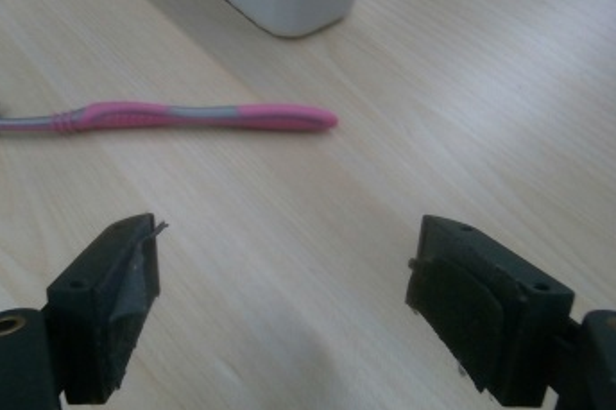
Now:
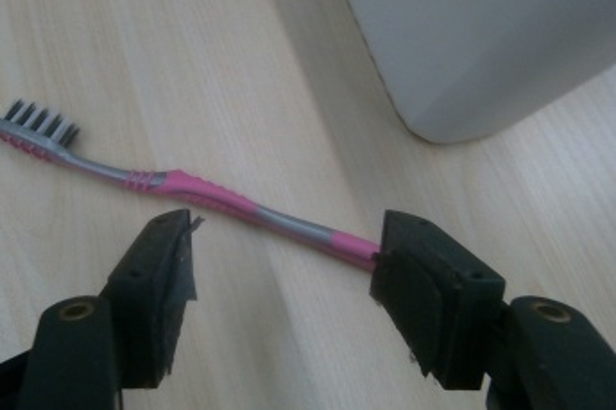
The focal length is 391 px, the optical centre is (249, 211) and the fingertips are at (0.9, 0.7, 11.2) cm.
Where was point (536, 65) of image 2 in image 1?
out of view
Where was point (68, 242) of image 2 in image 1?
[16, 188]
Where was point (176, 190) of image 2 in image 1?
[96, 116]
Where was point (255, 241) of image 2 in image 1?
[178, 140]
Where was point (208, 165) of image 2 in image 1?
[118, 98]
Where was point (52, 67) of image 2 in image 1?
out of view
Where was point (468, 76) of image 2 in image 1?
out of view
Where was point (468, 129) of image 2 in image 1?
[319, 19]
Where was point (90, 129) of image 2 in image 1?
[8, 105]
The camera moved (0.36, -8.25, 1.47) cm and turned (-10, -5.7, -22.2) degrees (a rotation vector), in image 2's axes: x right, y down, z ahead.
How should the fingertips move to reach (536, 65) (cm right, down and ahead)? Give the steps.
Same point in image 1: out of view, so can't triangulate
Depth by eye ≈ 12.7 cm
Right of the camera = (x − centre x) × depth / focal length = (536 − 249) × 12.7 / 391 = 9.3 cm
Down from the camera = (y − centre y) × depth / focal length = (65 − 211) × 12.7 / 391 = -4.7 cm
Offset = (right, down, depth) − fingertips = (9.3, -4.7, 12.7) − (0.9, 0.7, 11.2) = (8.4, -5.4, 1.5) cm
Between the fingers? no
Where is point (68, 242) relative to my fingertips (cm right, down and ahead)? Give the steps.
Same point in image 1: (16, 188)
Lens distortion: small
Corrected for the turn = (16, 188) rotated by (10, 5.7, 22.2) degrees = (95, 43)
Parallax in y = 43 − 242 = -199 px
Pixels from centre = 43 − 211 = -168 px
Depth = (focal length × move down − pixels from centre × move ahead) / parallax = (391 × (-8.25) − (-168) × 1.47) / (-199) = (-3225.75 − (-246.96)) / (-199) = -2978.79 / (-199) = 15.0 cm
Right of the camera = (x − centre x) × depth / focal length = (68 − 249) × 15.0 / 391 = -6.9 cm
Down from the camera = (y − centre y) × depth / focal length = (242 − 211) × 15.0 / 391 = 1.2 cm
Offset = (right, down, depth) − fingertips = (-6.9, 1.2, 15.0) − (0.9, 0.7, 11.2) = (-7.8, 0.5, 3.8) cm
Between the fingers? no
